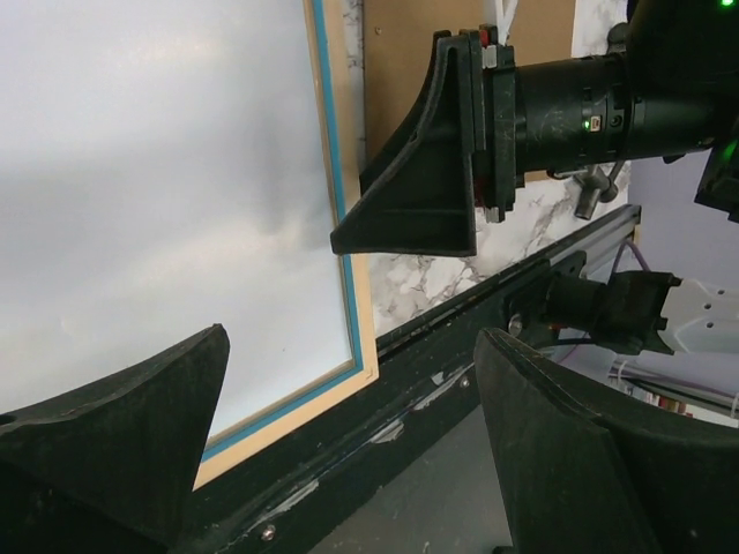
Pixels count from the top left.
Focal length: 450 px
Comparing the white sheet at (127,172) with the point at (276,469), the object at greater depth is the point at (276,469).
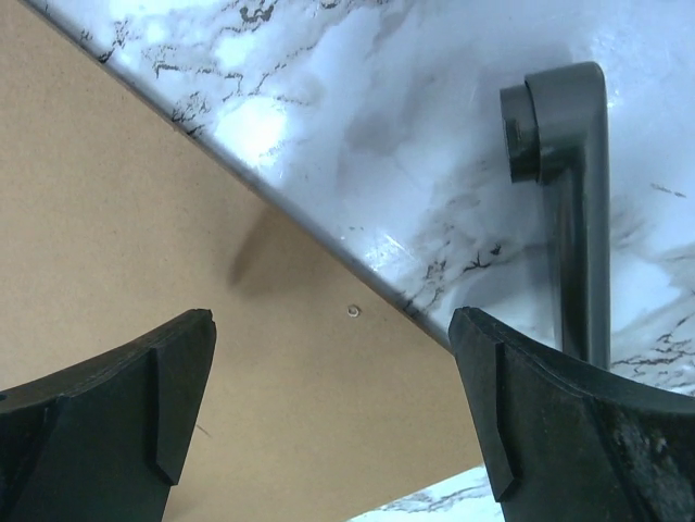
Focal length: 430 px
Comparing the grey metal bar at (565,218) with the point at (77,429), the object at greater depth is the grey metal bar at (565,218).
